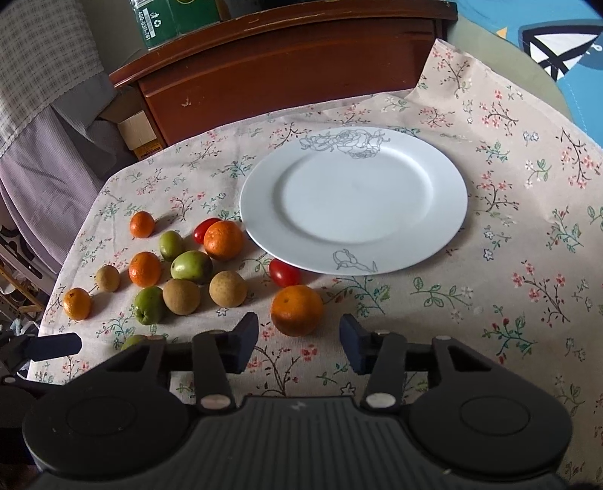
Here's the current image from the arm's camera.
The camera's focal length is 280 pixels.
**Not the length, the width: how wide is the orange at (x=296, y=310)?**
about 0.032 m

**How far away from the viewer does the white plate sit?**
about 0.241 m

**How far does the tomato at (x=283, y=274) sit from the orange at (x=296, y=310)?**
about 0.039 m

**For the orange at (x=296, y=310) and the tomato at (x=283, y=274), whose distance to the camera is larger?**
the tomato

